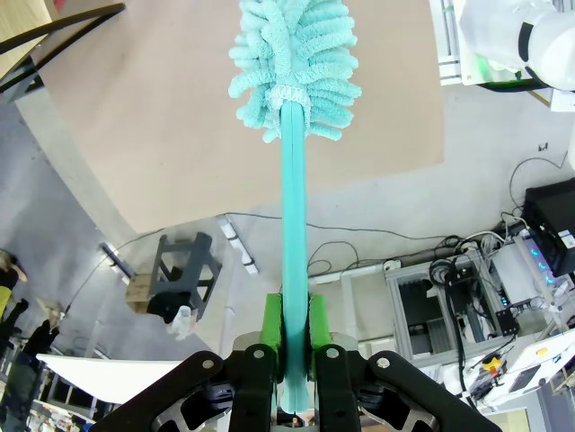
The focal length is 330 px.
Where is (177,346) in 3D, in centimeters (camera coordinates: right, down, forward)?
(-106.3, 116.2, 275.5)

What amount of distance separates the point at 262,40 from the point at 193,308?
1646mm

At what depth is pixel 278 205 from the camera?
169.7cm

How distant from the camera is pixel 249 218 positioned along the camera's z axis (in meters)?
1.76

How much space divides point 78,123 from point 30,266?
8.383 feet

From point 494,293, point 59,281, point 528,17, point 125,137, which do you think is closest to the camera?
point 528,17

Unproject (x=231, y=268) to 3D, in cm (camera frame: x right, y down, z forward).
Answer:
(-38.3, 29.7, 202.7)

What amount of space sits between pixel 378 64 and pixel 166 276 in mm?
1785

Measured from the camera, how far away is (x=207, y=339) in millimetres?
2639

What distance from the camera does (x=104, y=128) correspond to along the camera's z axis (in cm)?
46.3

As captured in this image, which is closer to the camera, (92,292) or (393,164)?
(393,164)

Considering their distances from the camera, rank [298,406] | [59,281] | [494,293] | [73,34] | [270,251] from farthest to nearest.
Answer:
1. [59,281]
2. [270,251]
3. [494,293]
4. [73,34]
5. [298,406]

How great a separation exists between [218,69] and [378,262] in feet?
5.69

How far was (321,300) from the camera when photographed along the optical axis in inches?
5.48

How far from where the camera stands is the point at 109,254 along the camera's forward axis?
6.537 ft

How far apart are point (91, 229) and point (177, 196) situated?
1682 mm

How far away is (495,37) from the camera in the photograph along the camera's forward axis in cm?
38.6

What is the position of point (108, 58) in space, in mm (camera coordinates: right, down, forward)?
(-272, -241, 387)

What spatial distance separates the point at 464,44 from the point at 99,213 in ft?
6.60

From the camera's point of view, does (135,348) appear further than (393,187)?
Yes

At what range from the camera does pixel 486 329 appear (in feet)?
5.33

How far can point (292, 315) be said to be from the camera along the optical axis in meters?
0.13

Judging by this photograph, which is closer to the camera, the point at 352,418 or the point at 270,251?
the point at 352,418
